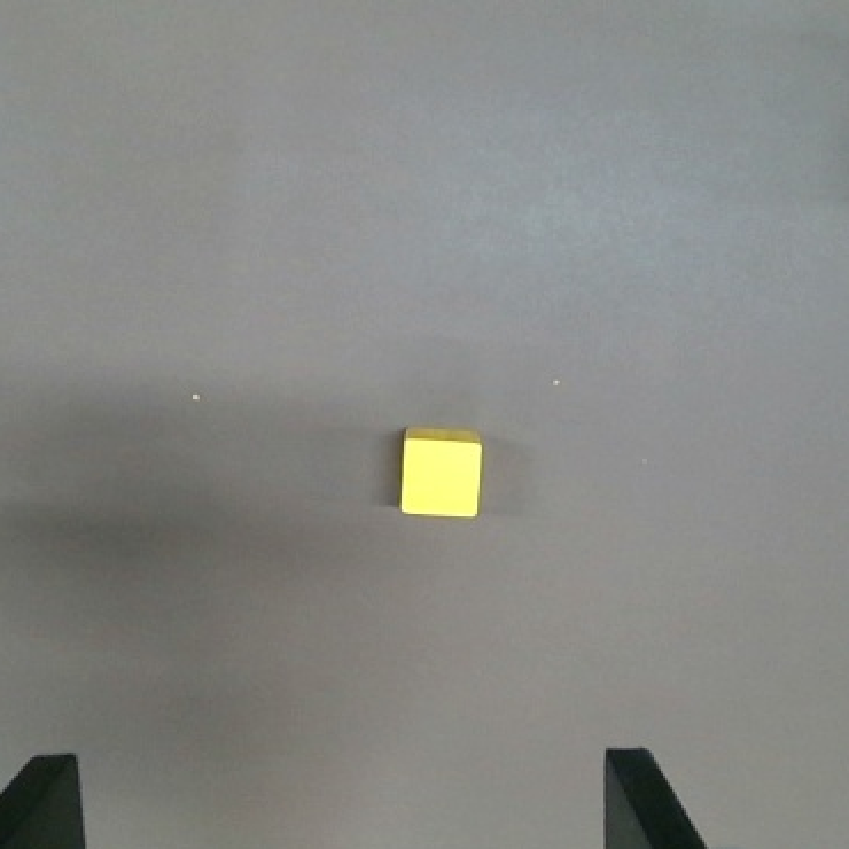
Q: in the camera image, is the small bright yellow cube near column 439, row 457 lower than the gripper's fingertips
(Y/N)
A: N
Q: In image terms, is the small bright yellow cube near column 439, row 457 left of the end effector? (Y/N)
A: N
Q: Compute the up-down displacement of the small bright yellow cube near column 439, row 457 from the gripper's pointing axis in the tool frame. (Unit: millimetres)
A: 5 up
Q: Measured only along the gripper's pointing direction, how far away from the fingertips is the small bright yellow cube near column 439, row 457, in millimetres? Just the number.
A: 403
